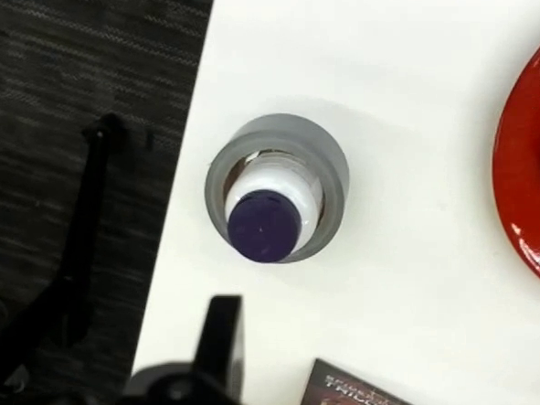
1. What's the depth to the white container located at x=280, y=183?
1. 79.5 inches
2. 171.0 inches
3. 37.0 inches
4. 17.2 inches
4
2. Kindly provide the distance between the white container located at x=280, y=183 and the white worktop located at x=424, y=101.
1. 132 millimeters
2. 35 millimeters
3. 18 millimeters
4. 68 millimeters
1
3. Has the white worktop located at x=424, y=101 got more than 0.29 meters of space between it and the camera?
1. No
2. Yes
2
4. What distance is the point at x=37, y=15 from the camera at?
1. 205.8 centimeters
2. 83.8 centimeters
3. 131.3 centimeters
3
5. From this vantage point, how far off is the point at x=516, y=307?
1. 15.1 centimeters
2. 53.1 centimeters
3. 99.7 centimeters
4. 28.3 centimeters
2
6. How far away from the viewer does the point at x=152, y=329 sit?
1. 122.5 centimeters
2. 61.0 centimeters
2
